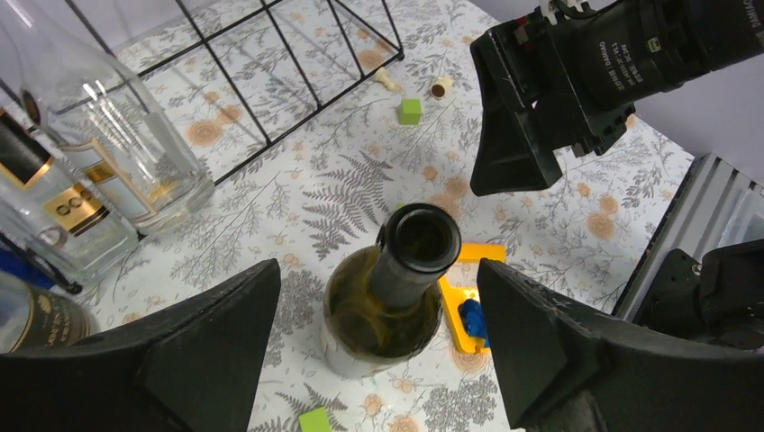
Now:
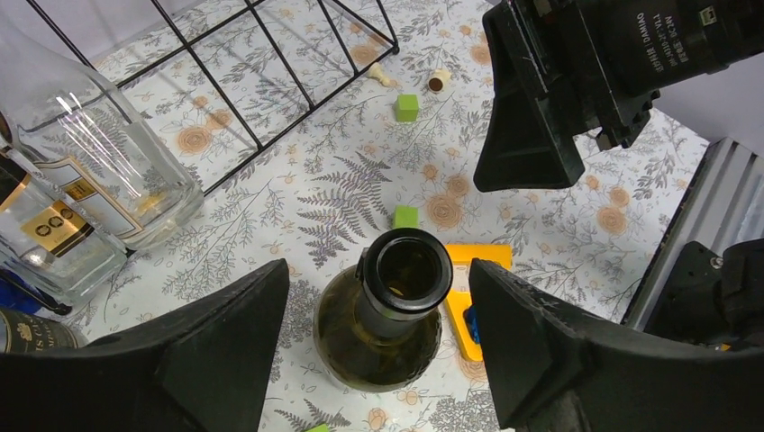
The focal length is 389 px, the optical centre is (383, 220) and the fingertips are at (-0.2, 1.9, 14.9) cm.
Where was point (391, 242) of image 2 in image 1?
[410, 214]
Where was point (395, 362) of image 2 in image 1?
[398, 336]
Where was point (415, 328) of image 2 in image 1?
[419, 305]
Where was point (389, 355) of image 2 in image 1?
[395, 327]
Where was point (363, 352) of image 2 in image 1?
[371, 325]
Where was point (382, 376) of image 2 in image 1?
[386, 349]
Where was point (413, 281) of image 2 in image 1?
[425, 251]
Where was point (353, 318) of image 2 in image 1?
[364, 292]
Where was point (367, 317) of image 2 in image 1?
[381, 285]
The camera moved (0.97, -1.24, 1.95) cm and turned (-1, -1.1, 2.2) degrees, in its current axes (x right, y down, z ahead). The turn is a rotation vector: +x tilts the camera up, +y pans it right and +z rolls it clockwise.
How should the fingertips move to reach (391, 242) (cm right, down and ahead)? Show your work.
In image 1: (410, 214)
Lens distortion: small
Without the rotation = (410, 214) rotated by (1, 1.1, -2.2) degrees = (417, 206)
Parallax in y = 206 - 242 = -36 px
Pixels from centre = 206 - 220 = -14 px
Depth = (focal length * move down - pixels from centre * move ahead) / parallax = (389 * (-1.24) - (-14) * 1.95) / (-36) = (-482.36 - (-27.3)) / (-36) = -455.06 / (-36) = 12.6 cm
Right of the camera = (x - centre x) * depth / focal length = (391 - 383) * 12.6 / 389 = 0.3 cm
Down from the camera = (y - centre y) * depth / focal length = (242 - 220) * 12.6 / 389 = 0.7 cm
From the fingertips = (right, down, depth) - fingertips = (0.3, 0.7, 12.6) - (-0.2, 1.9, 14.9) = (0.5, -1.2, -2.3) cm
Between the fingers? no
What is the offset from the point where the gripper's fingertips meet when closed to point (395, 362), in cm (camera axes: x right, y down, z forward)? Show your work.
In image 1: (398, 336)
Lens distortion: small
Without the rotation = (398, 336) rotated by (1, 1.1, -2.2) degrees = (410, 328)
Parallax in y = 328 - 362 = -34 px
Pixels from centre = 328 - 220 = 108 px
Depth = (focal length * move down - pixels from centre * move ahead) / parallax = (389 * (-1.24) - 108 * 1.95) / (-34) = (-482.36 - 210.6) / (-34) = -692.96 / (-34) = 20.4 cm
Right of the camera = (x - centre x) * depth / focal length = (395 - 383) * 20.4 / 389 = 0.6 cm
Down from the camera = (y - centre y) * depth / focal length = (362 - 220) * 20.4 / 389 = 7.4 cm
From the fingertips = (right, down, depth) - fingertips = (0.6, 7.4, 20.4) - (-0.2, 1.9, 14.9) = (0.8, 5.5, 5.5) cm
Between the fingers? no
